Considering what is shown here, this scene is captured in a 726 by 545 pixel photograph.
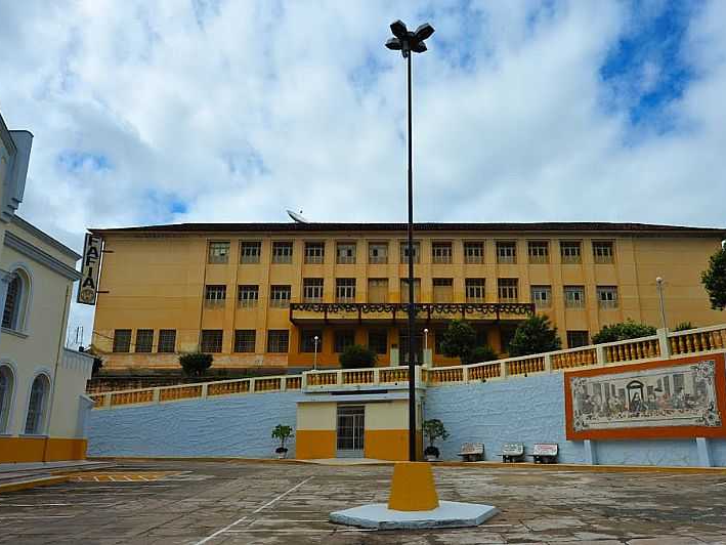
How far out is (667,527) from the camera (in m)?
7.22

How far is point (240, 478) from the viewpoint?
16.3 meters

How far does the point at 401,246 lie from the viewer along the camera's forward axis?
45440mm

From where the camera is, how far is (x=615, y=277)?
43.8 metres

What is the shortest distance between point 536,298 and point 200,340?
2499cm

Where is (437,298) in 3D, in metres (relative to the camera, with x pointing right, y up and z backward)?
(5.60, -1.95, -44.66)

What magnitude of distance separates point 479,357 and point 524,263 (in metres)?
13.8

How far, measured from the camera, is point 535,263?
44.8m

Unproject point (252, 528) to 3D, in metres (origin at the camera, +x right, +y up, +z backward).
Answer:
(-1.45, -3.34, -7.87)

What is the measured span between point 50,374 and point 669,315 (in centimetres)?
3918

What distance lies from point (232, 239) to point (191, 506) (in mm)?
37743

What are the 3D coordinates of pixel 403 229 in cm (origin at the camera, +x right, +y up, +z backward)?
(314, 326, -4581)

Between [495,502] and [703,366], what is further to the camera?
[703,366]

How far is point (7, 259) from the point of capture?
1754cm

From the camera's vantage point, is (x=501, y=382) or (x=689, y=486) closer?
(x=689, y=486)

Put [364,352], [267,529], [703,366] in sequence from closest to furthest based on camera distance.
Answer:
[267,529], [703,366], [364,352]

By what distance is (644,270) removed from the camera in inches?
1712

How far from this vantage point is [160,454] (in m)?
28.7

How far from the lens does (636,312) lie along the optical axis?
4286cm

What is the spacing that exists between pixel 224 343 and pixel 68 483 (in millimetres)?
28789

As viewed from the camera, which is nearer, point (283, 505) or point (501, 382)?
point (283, 505)

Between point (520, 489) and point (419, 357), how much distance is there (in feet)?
90.4

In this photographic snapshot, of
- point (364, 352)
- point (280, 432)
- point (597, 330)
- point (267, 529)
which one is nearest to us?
point (267, 529)
